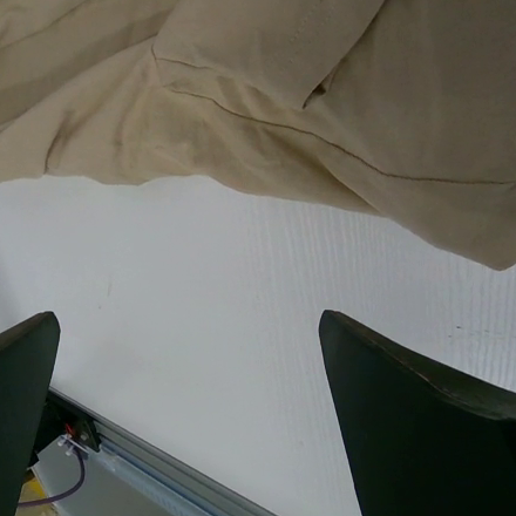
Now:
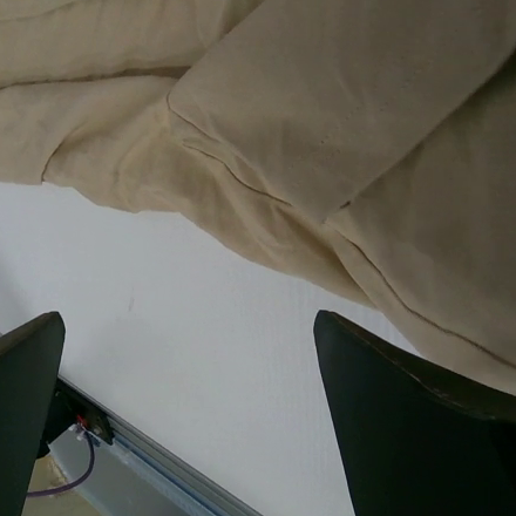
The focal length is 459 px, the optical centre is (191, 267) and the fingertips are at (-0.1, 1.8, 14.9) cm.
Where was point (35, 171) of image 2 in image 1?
[37, 164]
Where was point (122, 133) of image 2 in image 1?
[114, 101]
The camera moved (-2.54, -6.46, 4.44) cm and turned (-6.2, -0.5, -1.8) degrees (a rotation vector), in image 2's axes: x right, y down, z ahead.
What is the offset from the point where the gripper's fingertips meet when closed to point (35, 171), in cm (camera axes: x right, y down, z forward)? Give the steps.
In image 1: (37, 164)
Lens distortion: small
Without the rotation = (37, 164) rotated by (6.2, 0.5, 1.8) degrees = (41, 106)
Parallax in y = 106 − 171 = -65 px
Pixels from centre = 106 − 267 = -161 px
Depth = (focal length × move down − pixels from centre × move ahead) ÷ parallax = (459 × (-6.46) − (-161) × 4.44) ÷ (-65) = (-2965.14 − (-714.84)) ÷ (-65) = -2250.3 ÷ (-65) = 34.6 cm
Right of the camera = (x − centre x) × depth ÷ focal length = (35 − 191) × 34.6 ÷ 459 = -11.8 cm
Down from the camera = (y − centre y) × depth ÷ focal length = (171 − 267) × 34.6 ÷ 459 = -7.2 cm
From the fingertips = (right, down, depth) − fingertips = (-11.8, -7.2, 34.6) − (-0.1, 1.8, 14.9) = (-11.7, -9.0, 19.7) cm
Is that point where the fingertips would close? no
